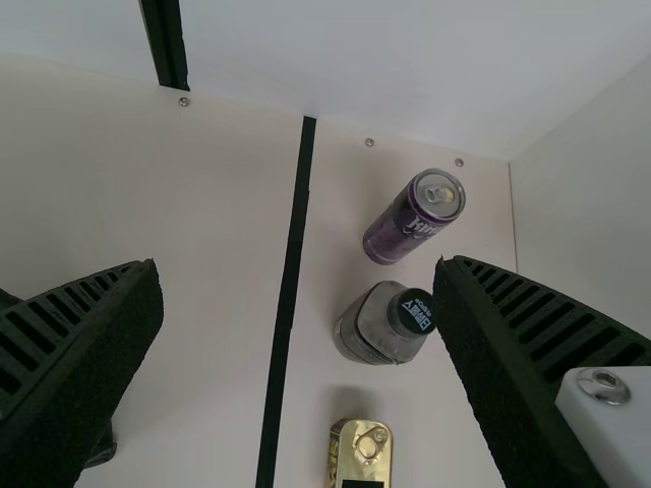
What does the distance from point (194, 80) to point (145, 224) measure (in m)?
0.199

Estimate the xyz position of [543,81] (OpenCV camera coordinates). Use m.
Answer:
(0.256, -0.190, 0.465)

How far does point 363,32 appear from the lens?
0.425 metres

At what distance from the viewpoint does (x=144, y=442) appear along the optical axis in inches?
15.25

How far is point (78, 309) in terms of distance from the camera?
3.38 inches

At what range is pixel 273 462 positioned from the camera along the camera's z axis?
0.408m

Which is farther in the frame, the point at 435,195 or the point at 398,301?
the point at 435,195

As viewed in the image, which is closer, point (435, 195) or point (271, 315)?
point (435, 195)

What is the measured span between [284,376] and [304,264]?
131 millimetres

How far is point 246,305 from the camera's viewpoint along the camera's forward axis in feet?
1.489

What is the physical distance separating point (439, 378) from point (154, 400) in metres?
0.319

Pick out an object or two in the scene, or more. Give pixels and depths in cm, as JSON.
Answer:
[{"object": "bottle", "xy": [382, 325], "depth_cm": 34.0}, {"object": "purple can", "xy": [407, 219], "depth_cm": 39.6}]

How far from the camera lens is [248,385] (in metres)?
0.426

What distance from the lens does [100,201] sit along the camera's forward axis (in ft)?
1.491

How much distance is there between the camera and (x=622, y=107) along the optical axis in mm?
437

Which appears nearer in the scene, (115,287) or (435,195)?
(115,287)

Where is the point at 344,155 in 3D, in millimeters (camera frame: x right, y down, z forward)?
(25, -121, 551)

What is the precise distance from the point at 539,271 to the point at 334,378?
0.299 meters
